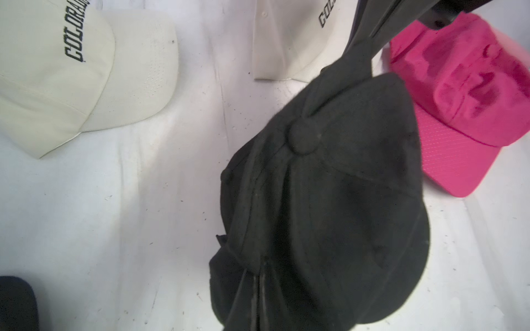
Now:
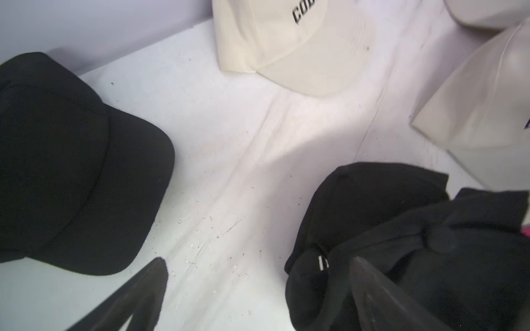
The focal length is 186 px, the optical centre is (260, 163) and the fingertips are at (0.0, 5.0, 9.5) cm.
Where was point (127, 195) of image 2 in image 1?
out of view
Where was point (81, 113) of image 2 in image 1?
out of view
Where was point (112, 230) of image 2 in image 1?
out of view
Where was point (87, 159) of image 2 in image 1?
out of view
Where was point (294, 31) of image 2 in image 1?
[89, 70]
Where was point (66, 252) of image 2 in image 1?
out of view
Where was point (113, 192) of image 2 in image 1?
out of view
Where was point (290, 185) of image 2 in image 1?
[186, 208]
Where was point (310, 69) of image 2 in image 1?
[134, 93]
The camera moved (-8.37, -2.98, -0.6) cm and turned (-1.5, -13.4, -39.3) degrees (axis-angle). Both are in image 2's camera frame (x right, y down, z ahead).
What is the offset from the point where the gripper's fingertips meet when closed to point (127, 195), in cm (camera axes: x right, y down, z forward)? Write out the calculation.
Same point in image 1: out of view, so can't triangulate
Estimated depth ≈ 20.6 cm
Right of the camera ≈ -14.8 cm
Down from the camera ≈ 3.4 cm
Offset = (right, down, depth) - fingertips = (-14.8, 3.4, 20.6) - (0.0, 5.0, 9.5) = (-14.8, -1.6, 11.1) cm
Is that point where the fingertips would close? no
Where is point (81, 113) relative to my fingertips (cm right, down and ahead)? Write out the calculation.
Same point in image 1: out of view, so can't triangulate
Estimated depth ≈ 20.4 cm
Right of the camera ≈ -19.8 cm
Down from the camera ≈ -5.1 cm
Offset = (right, down, depth) - fingertips = (-19.8, -5.1, 20.4) - (0.0, 5.0, 9.5) = (-19.8, -10.1, 10.9) cm
Is that point where the fingertips would close? no
